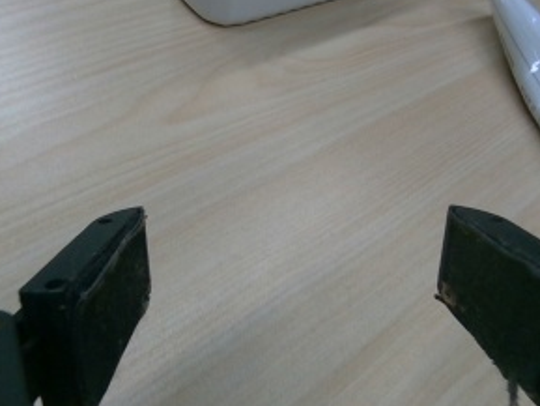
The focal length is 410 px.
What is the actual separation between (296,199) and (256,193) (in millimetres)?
18

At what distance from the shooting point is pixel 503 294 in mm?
70

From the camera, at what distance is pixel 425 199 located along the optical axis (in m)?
0.194

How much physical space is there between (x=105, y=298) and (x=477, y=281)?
2.70 inches

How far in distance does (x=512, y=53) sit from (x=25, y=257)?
28.8 centimetres

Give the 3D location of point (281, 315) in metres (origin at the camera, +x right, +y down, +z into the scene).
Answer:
(0.004, 0.041, 0.150)

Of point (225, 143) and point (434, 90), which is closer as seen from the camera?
point (225, 143)

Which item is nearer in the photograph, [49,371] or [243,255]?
[49,371]

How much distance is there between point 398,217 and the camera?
0.606ft

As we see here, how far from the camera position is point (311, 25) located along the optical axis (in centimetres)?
26.7

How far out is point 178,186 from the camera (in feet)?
0.580

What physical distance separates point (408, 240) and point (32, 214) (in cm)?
15.6

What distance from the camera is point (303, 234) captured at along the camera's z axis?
172 millimetres

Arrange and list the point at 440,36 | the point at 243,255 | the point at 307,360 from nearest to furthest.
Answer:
the point at 307,360 < the point at 243,255 < the point at 440,36

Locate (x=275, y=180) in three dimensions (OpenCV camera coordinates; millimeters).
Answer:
(2, -10, 187)

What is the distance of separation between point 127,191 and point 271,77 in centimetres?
10.8

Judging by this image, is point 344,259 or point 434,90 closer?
point 344,259

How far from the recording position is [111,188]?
0.171 m

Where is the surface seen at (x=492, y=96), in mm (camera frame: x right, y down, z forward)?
(137, -66, 251)

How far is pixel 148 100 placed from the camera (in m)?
0.204

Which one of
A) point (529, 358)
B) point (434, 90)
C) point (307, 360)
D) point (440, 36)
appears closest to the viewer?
point (529, 358)

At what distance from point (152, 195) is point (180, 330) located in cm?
6.0

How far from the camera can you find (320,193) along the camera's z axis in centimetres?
18.6
